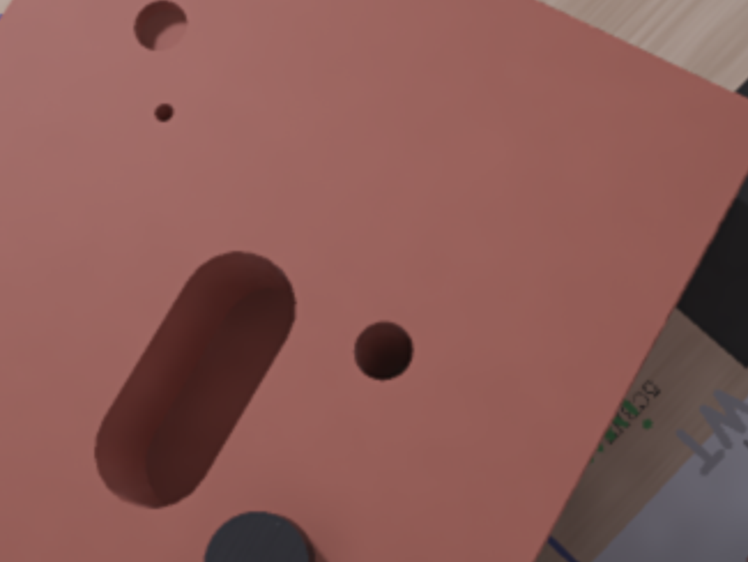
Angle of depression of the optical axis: 73°
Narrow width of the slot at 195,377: 1 inch
